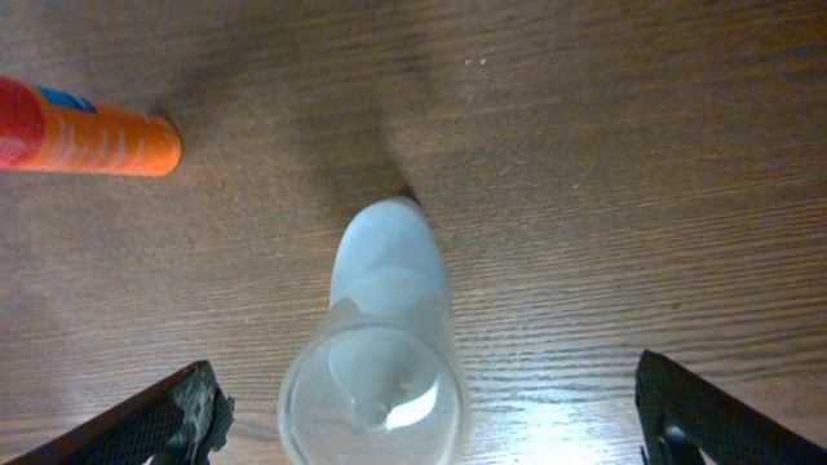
Relative to my fingertips, how far to the side is the orange tube at [67, 134], in inches? Just the number. Use signs: + is left. -> 4.4
Would moving the gripper 5 inches in its pointing direction leave it still before the orange tube at [67, 134]? Reply YES or NO. -> NO
Before grasping, in my camera's picture, do I need to go up or down to point straight at the orange tube at [67, 134]? -> up
